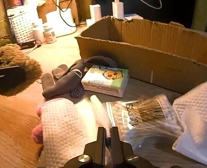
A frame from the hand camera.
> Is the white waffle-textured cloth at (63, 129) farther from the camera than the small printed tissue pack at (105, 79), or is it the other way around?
the small printed tissue pack
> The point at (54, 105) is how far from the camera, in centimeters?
about 16.0 cm
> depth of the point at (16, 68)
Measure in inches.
about 4.6 in
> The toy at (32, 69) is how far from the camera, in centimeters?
about 12.8 cm
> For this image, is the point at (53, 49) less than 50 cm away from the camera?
yes
